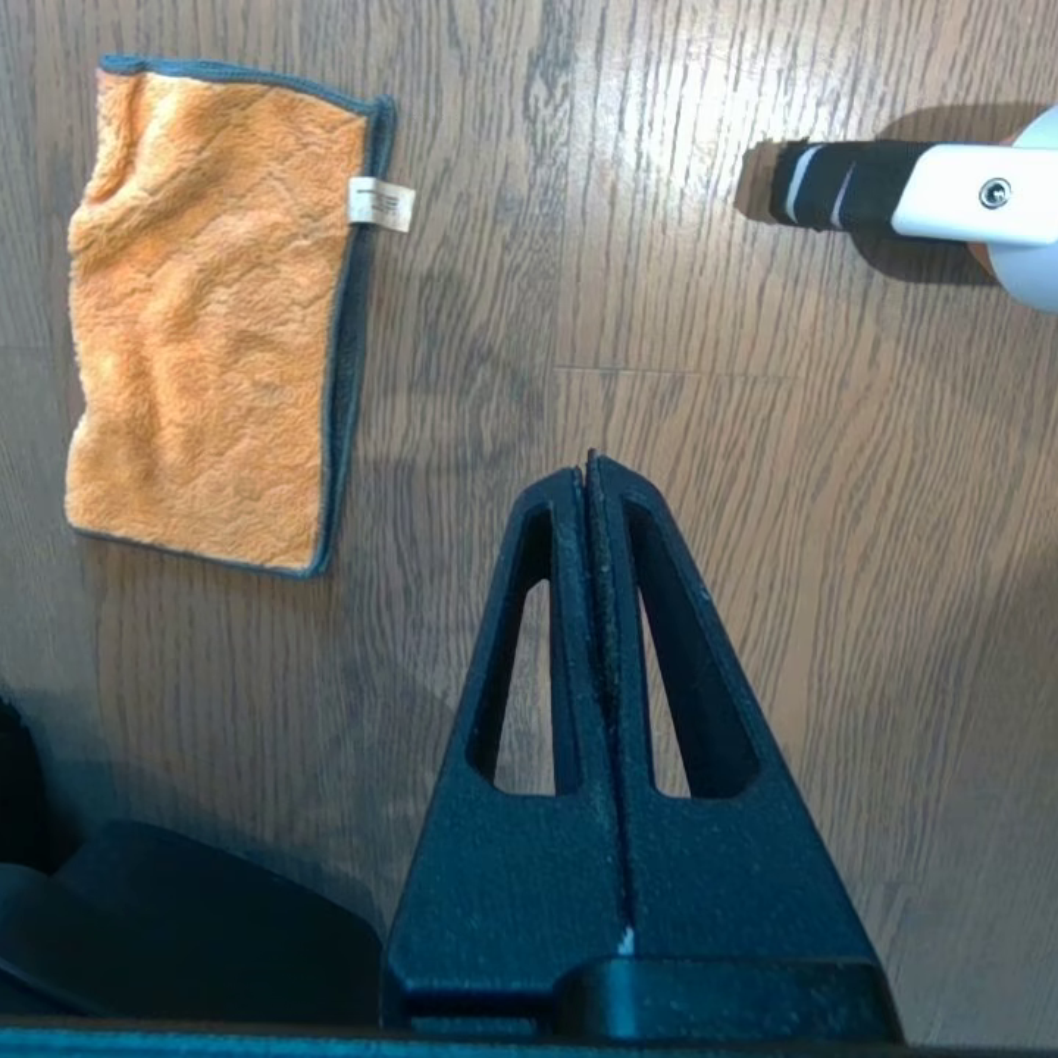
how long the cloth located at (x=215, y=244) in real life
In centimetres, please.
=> close to 23.7cm
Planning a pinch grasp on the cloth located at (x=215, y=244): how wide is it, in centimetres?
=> Just about 14.2cm.
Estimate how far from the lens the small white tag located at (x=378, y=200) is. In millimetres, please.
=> Roughly 433mm.
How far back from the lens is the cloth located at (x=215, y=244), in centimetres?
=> Maybe 44.2cm.
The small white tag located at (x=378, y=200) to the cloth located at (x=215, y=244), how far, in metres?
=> Just about 0.080m.
